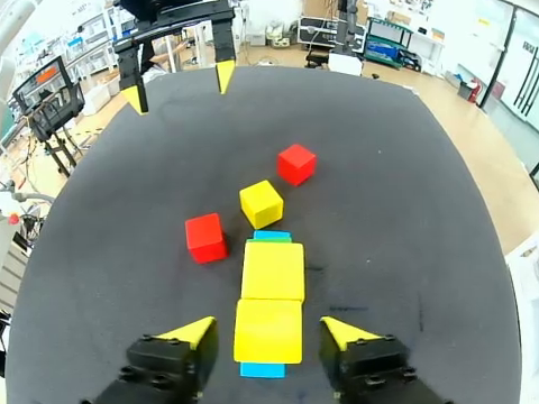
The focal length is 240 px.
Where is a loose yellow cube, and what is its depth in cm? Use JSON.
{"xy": [259, 203], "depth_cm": 21.1}
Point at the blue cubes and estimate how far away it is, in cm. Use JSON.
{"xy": [262, 369], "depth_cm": 14.3}
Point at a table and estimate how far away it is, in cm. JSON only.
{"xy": [403, 199], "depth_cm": 25.2}
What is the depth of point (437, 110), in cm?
196.4
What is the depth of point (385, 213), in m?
0.241
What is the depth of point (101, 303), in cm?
18.4
